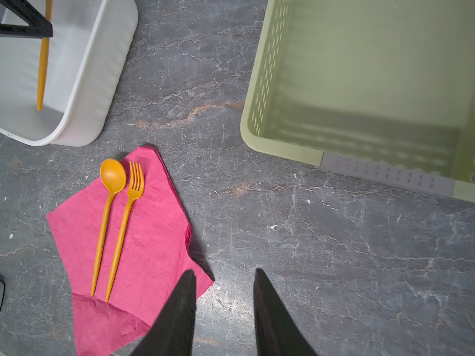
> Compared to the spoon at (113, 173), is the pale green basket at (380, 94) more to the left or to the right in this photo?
right
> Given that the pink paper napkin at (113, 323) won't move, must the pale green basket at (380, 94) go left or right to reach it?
left
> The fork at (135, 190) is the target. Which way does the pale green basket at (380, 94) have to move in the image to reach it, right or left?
left
